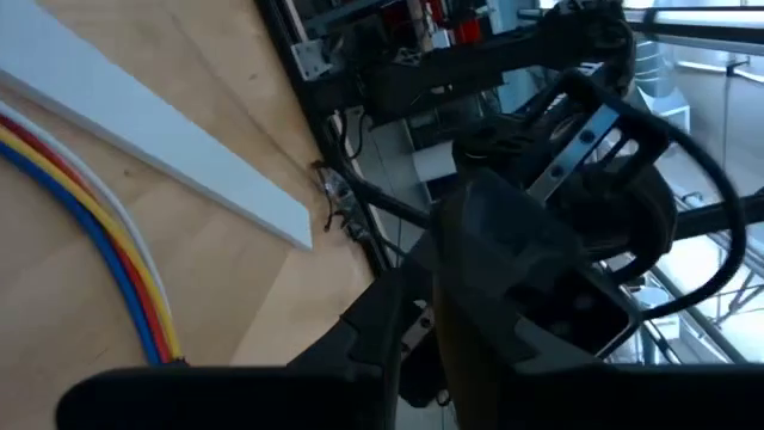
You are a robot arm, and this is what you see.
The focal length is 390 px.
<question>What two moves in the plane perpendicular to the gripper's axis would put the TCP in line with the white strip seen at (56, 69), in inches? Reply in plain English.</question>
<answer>Move 7.1 inches left and 2.4 inches up.</answer>
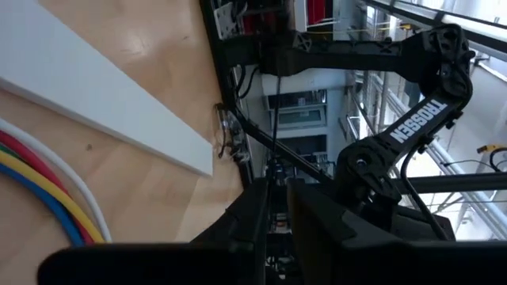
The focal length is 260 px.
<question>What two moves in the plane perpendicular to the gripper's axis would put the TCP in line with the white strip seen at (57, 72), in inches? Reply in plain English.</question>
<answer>Move 4.9 inches left and 1.8 inches up.</answer>
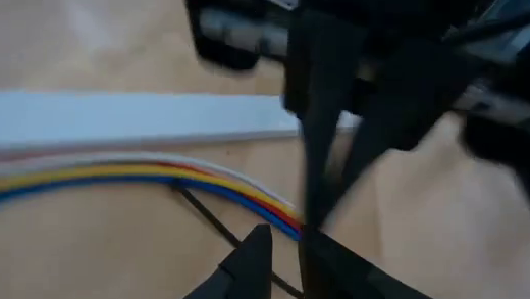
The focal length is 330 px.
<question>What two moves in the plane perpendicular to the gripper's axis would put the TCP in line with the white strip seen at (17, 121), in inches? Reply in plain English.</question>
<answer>Move 6.4 inches left and 0.8 inches up.</answer>
